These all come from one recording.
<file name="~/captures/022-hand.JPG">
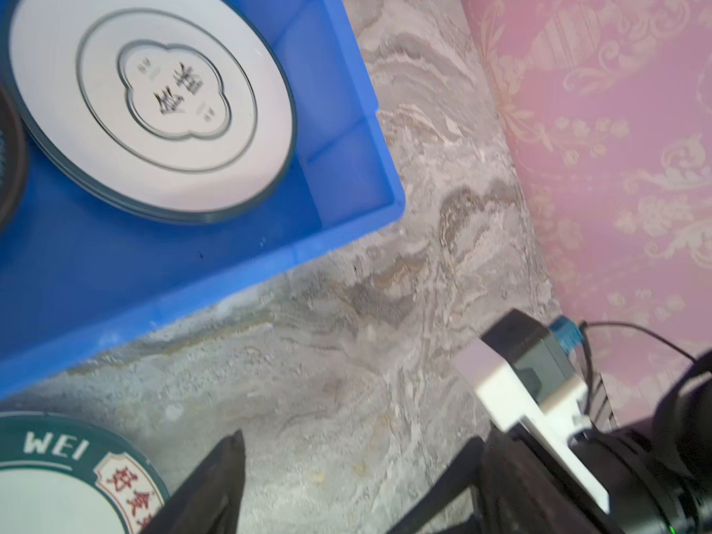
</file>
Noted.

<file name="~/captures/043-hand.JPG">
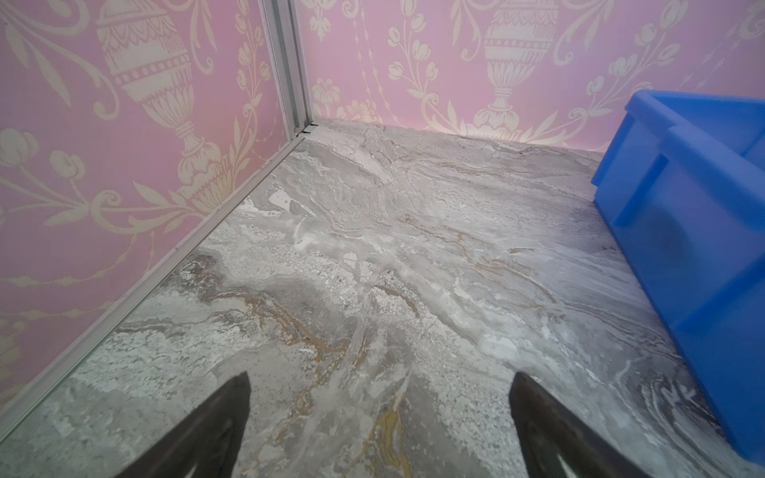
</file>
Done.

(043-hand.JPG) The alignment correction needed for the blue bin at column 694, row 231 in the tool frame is 19.4 cm right and 1.6 cm up.
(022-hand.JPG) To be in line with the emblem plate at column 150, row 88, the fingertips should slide 14.5 cm left.
